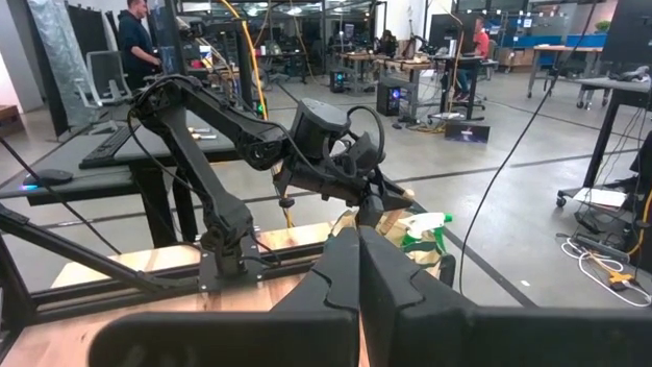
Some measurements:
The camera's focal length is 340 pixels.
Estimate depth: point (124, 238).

about 243cm

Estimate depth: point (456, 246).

about 227cm

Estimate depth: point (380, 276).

about 7cm

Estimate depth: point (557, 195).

about 290cm

